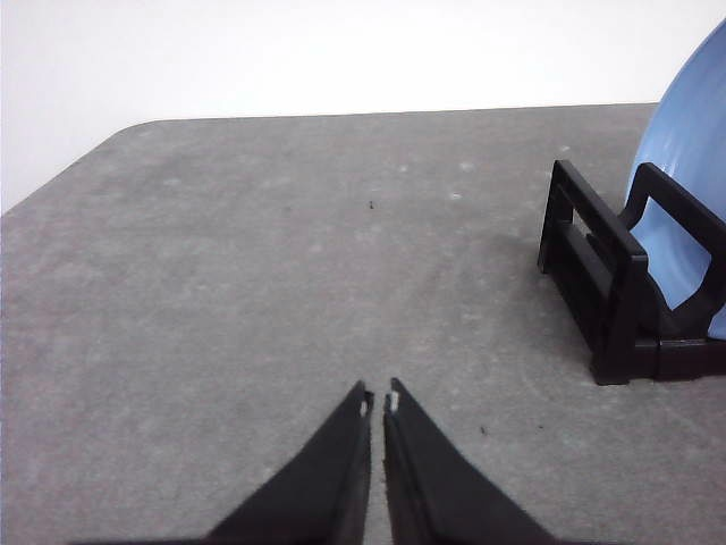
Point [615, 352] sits 27 cm from the camera.
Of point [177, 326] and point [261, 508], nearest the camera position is point [261, 508].
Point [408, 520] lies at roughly 8 cm from the camera.
